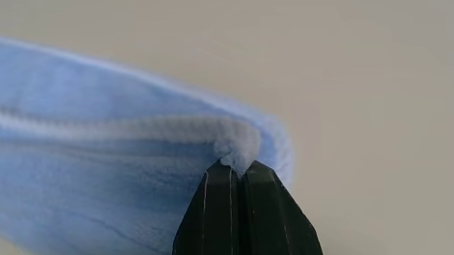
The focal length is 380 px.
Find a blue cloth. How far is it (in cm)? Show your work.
Position in the image: (76, 156)
Endpoints: (34, 252), (97, 60)
Size in the image = √((97 − 34)² + (252 − 60)²) = 202 px
Physical size ≈ 10.0 cm
Depth = focal length × physical size / size in the image = 380 × 10.0 / 202 = 18.8 cm
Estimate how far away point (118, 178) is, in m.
0.17
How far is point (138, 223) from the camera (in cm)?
16.4
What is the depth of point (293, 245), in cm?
8.3
